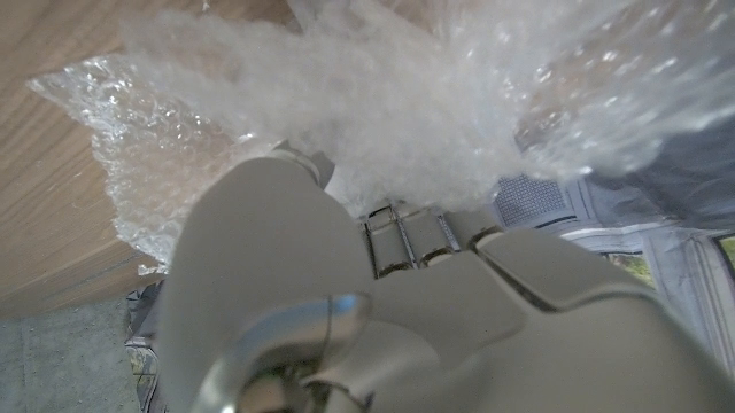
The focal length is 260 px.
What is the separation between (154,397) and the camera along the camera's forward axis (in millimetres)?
742

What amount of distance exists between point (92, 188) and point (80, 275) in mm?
402

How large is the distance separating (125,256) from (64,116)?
396 mm

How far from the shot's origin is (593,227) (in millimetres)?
456

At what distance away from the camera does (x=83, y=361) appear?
75.6cm

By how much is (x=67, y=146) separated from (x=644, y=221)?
2.282 feet

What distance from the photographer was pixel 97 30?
0.112 m

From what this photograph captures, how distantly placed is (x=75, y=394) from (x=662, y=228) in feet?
4.555

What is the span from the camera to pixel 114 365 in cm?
81.0

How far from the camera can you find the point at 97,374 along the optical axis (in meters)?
0.770

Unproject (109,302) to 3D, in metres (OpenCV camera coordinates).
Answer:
(-0.844, 0.275, 0.855)

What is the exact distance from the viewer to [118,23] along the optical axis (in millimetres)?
112

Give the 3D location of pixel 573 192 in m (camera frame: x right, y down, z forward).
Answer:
(0.383, -0.035, 0.462)

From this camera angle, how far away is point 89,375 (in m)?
0.755

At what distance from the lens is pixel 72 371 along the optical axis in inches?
28.78

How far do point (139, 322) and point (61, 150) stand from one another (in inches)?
34.62

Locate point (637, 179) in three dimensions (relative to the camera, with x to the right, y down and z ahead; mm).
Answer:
(459, -51, 425)
